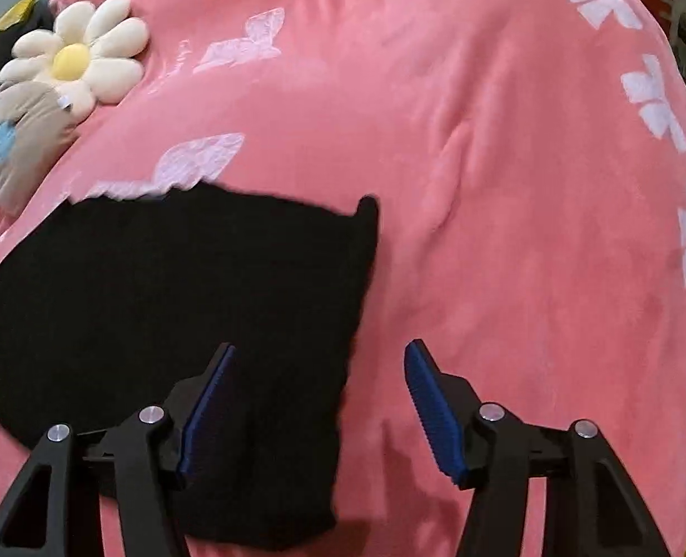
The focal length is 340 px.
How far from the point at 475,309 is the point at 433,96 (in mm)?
278

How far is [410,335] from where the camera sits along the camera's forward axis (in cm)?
21.6

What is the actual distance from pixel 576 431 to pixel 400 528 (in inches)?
5.26

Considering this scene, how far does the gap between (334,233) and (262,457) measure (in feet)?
0.51

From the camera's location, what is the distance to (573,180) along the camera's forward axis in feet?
0.89

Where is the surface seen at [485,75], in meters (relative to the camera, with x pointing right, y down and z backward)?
(0.168, -0.227, -0.316)

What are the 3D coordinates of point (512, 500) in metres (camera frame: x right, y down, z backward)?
(0.034, 0.044, -0.051)

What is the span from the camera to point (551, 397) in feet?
0.70

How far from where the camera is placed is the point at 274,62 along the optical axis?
1.746 ft

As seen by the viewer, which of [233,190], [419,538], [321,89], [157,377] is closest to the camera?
[419,538]

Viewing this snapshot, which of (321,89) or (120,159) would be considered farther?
(321,89)

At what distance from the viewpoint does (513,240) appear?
278 mm

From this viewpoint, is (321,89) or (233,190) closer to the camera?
(233,190)

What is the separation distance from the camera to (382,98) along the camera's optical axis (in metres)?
0.41

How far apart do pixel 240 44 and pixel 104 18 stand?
51.4cm

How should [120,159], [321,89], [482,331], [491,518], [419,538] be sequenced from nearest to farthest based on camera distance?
[491,518], [419,538], [482,331], [120,159], [321,89]

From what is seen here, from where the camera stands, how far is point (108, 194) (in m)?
0.32

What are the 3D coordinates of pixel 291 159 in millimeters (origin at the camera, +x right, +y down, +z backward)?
(-51, -118, -322)

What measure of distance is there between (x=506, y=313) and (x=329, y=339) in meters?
0.14

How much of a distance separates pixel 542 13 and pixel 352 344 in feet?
1.38

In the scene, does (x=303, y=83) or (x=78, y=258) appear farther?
(x=303, y=83)

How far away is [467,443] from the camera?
0.236 ft

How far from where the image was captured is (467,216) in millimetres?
286
